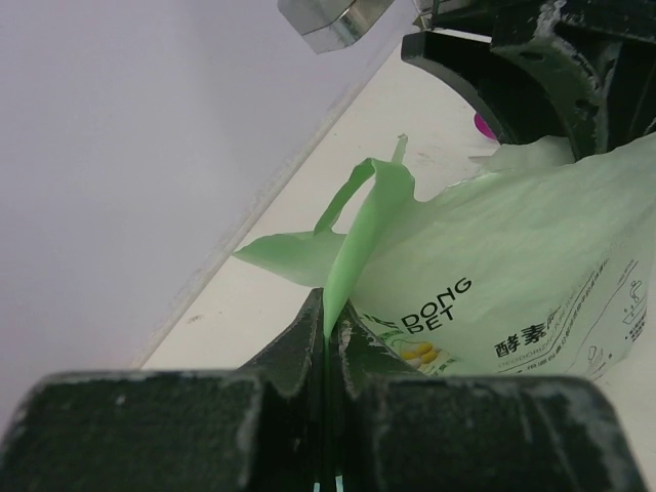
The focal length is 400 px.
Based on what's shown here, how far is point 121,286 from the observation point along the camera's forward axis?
579mm

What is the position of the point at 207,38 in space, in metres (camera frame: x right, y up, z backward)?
(-0.178, 0.290, -0.556)

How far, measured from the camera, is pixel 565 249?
0.138 m

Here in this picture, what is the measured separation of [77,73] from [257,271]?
13.32 inches

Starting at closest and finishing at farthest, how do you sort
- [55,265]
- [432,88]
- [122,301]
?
[55,265], [122,301], [432,88]

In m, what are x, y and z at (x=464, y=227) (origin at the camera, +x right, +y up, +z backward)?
(0.045, 0.006, -0.139)

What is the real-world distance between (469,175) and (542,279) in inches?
14.41

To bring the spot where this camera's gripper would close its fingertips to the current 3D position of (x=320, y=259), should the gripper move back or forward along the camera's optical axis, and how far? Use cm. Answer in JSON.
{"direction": "forward", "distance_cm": 1.9}

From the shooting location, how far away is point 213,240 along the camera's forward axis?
649mm

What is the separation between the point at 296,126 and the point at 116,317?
1.359 ft

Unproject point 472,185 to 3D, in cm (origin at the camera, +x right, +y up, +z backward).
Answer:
(4.8, 2.1, -14.0)

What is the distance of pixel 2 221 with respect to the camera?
472 mm

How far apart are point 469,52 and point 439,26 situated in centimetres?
2.3

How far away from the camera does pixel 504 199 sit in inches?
5.43

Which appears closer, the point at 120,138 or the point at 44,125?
the point at 44,125

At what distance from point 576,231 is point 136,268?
58.5 centimetres

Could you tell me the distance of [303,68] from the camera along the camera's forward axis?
0.661 m

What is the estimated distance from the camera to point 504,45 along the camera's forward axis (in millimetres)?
123

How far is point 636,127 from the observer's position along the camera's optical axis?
0.148 m

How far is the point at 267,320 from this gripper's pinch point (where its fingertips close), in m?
0.401

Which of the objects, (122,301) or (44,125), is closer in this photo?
(44,125)

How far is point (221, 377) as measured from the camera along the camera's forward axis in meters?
0.034

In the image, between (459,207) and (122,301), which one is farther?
(122,301)

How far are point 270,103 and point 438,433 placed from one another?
0.667 metres

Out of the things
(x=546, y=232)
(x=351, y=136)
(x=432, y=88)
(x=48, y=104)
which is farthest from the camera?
(x=351, y=136)

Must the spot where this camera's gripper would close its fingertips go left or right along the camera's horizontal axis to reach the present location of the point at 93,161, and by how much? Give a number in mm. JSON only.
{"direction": "left", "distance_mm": 309}

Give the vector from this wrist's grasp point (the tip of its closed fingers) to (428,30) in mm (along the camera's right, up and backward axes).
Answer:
(41, 107, -13)
